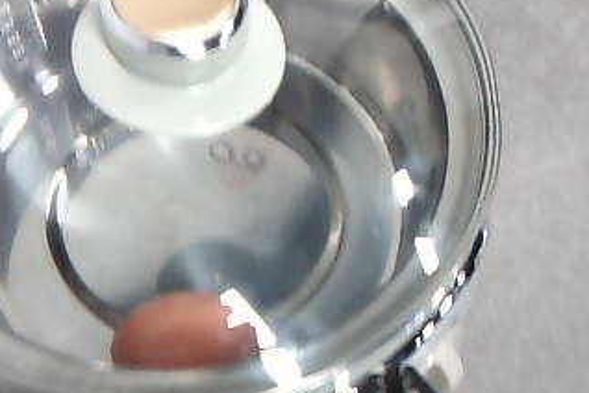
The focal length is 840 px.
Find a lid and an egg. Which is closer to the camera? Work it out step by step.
Lid: pixel (152, 75), depth ≈ 26.8 cm
Egg: pixel (178, 330), depth ≈ 32.8 cm
Comparison: 26.8 < 32.8
Closer to the camera: lid
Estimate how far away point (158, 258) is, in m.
0.413
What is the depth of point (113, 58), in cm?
27.8
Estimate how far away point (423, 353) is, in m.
0.316
